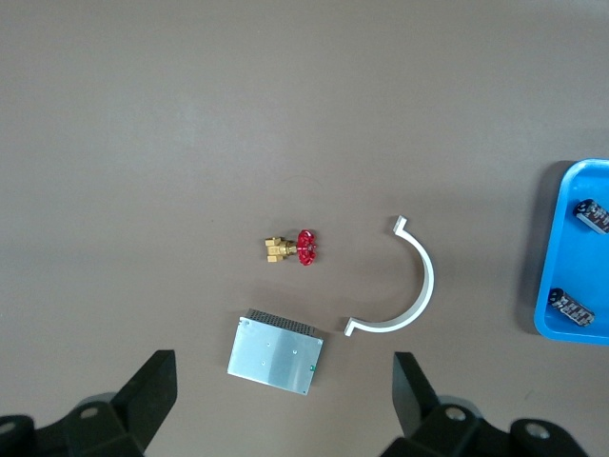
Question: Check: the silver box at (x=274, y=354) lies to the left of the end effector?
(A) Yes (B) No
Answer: A

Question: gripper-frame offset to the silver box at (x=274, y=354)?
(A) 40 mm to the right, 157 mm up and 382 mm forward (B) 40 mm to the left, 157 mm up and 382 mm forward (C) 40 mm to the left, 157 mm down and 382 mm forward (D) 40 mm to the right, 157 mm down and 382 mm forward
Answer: C

